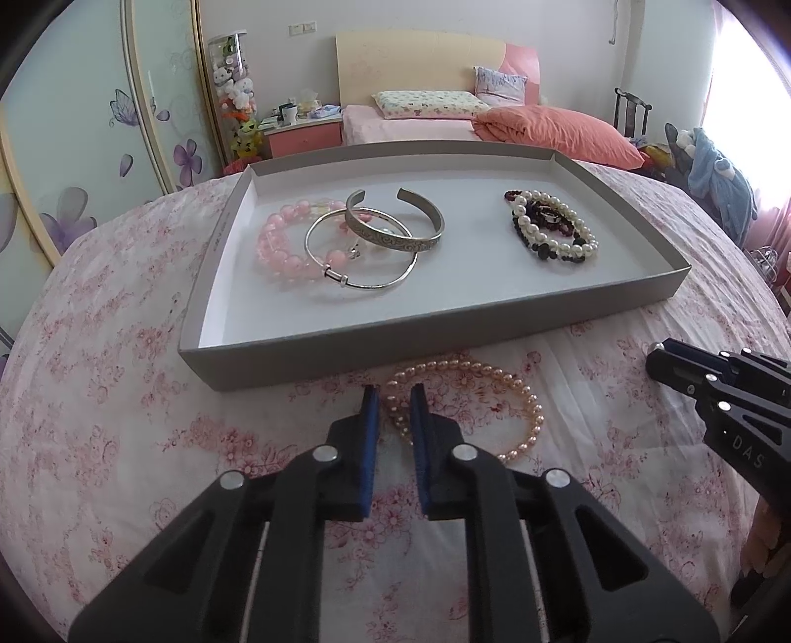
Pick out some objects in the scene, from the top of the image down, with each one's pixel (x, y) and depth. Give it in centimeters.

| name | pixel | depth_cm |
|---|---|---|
| plush toy | [245, 84] | 125.0 |
| floral pillow | [495, 88] | 152.5 |
| plush toy | [241, 100] | 130.2 |
| floral pillow | [408, 104] | 136.1 |
| plush toy | [246, 130] | 144.3 |
| pink nightstand | [308, 134] | 148.8 |
| pink pillow | [579, 136] | 87.4 |
| pearl necklace | [527, 206] | 21.0 |
| thin silver bangle | [390, 241] | 17.5 |
| pink bead bracelet | [273, 248] | 18.1 |
| white tray | [244, 326] | 15.2 |

